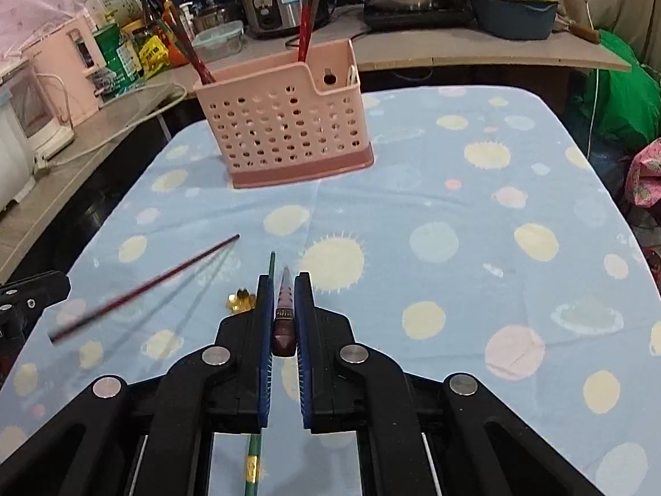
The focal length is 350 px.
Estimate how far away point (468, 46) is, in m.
0.60
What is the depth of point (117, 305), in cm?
34.9
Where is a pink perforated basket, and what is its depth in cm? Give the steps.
Position in the image: (283, 119)
Endpoints: (214, 134), (361, 101)
Size in pixels = √((361 - 214)² + (134 - 101)²) = 151 px
Actual size ≈ 17.9 cm
Depth = focal length × actual size / size in pixels = 350 × 17.9 / 151 = 41.5 cm
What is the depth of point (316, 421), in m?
0.06
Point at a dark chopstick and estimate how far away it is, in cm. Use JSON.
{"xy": [148, 285], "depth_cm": 36.3}
